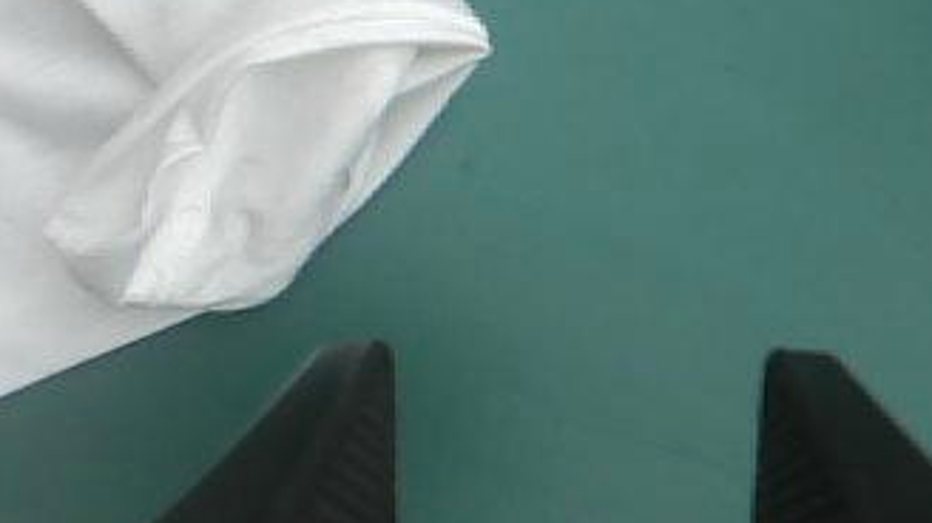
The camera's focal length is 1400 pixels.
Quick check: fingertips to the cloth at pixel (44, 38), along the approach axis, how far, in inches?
6.1 inches.

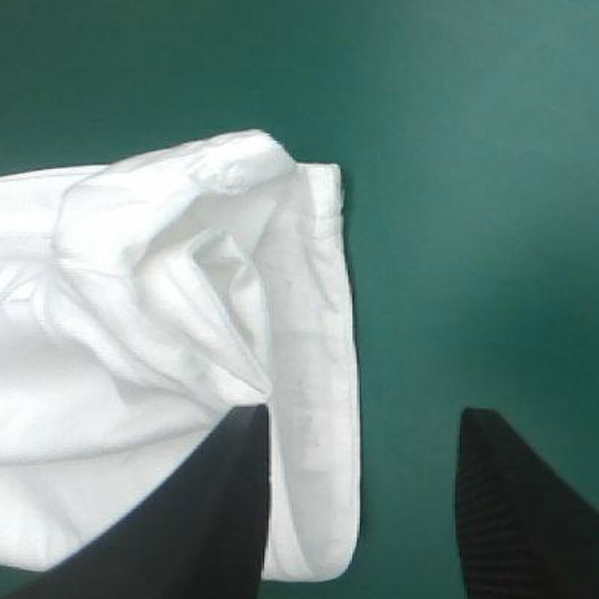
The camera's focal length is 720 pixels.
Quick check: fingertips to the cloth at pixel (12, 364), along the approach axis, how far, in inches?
5.1 inches.

